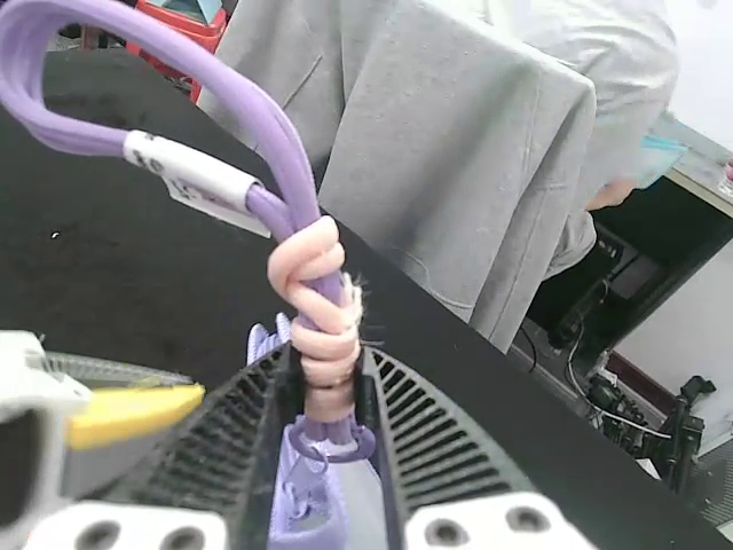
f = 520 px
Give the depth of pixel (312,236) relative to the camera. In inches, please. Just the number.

4.5

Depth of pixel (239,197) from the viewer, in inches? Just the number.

4.5

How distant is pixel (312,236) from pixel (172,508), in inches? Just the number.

2.3

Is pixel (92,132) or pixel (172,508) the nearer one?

pixel (172,508)

